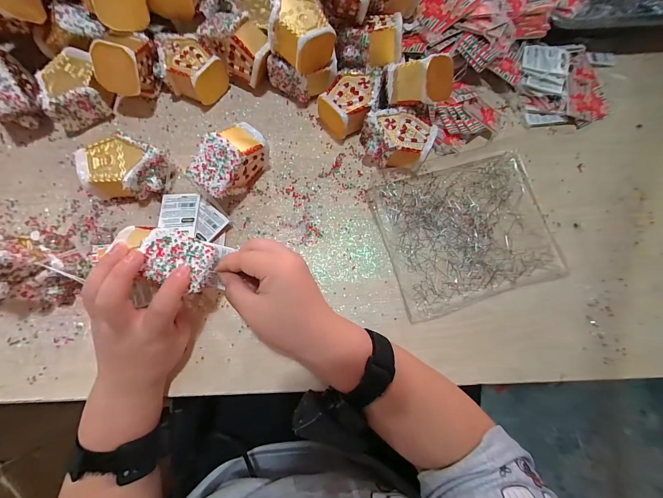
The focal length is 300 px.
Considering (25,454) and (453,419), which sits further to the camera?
(25,454)

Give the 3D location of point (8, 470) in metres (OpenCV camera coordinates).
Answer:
(-0.423, 0.290, 0.387)

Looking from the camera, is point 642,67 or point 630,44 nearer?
point 630,44

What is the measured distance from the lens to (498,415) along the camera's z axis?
3.280 feet

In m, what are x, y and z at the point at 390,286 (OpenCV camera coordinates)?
(0.069, 0.044, 0.348)

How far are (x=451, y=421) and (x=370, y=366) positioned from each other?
0.293 feet

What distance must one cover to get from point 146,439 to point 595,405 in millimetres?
1302

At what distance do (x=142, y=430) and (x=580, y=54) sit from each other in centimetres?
69.7

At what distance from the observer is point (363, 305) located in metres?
0.341

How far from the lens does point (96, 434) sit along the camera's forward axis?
265 mm

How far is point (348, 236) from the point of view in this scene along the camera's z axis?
35.9 centimetres

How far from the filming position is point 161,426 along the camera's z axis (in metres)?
0.303

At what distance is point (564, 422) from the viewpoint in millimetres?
974

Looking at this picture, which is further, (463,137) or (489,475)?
(463,137)

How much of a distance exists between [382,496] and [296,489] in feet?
0.262

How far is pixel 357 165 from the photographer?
380 millimetres

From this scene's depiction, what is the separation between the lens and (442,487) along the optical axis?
0.257m

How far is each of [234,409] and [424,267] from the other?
31.7 cm

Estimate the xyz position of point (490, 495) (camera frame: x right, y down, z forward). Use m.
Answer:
(0.124, 0.192, 0.231)

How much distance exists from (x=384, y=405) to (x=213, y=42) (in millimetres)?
437

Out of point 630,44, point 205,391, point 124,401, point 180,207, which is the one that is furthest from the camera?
point 630,44

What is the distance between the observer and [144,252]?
0.795 feet

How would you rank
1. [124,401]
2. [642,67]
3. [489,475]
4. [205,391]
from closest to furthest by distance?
[489,475] < [124,401] < [205,391] < [642,67]
